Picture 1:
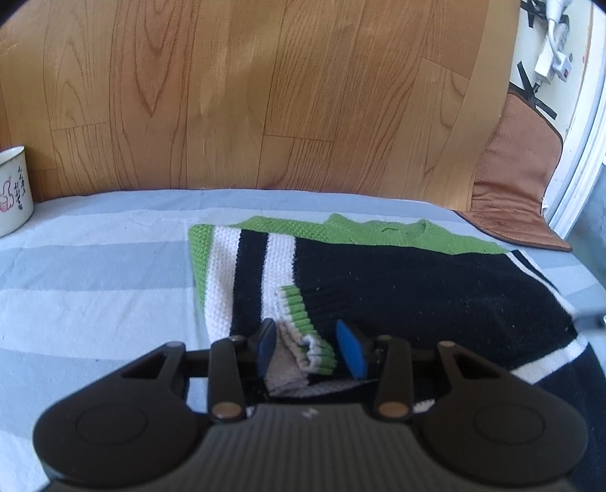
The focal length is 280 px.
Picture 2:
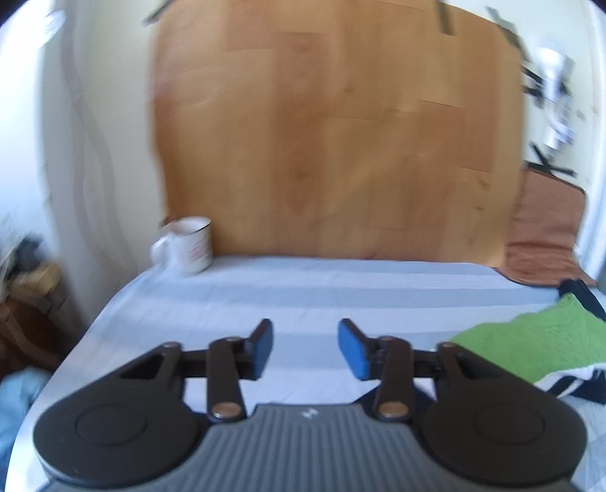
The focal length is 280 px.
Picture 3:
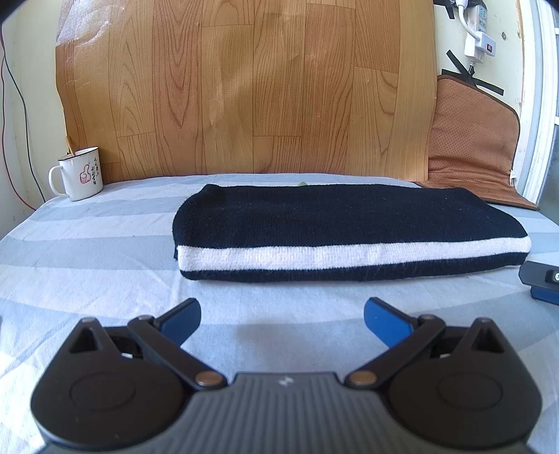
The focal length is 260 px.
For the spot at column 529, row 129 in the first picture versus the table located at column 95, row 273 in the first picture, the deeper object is the spot at column 529, row 129 in the first picture.
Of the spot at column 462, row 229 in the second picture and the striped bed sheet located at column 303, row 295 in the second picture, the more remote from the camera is the spot at column 462, row 229 in the second picture.
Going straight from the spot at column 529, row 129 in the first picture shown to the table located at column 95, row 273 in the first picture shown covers 66.9 cm.
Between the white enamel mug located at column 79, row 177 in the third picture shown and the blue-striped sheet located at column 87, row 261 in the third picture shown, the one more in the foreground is the blue-striped sheet.
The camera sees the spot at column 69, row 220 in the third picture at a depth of 29.8 cm.
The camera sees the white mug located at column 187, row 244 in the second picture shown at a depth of 47.5 cm.
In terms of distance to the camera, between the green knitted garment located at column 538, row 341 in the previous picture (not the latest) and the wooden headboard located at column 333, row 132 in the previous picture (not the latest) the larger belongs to the wooden headboard.
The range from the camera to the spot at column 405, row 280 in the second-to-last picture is 50.2 cm.
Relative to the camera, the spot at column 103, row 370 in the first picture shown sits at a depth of 12.6 cm.
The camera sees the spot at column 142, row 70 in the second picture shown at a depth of 37.5 cm.
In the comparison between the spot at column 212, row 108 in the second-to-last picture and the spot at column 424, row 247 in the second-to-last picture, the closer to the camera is the spot at column 212, row 108 in the second-to-last picture.
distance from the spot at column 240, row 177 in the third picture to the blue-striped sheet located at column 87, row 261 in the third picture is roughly 29.4 cm
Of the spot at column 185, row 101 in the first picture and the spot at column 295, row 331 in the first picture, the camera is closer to the spot at column 295, row 331 in the first picture.
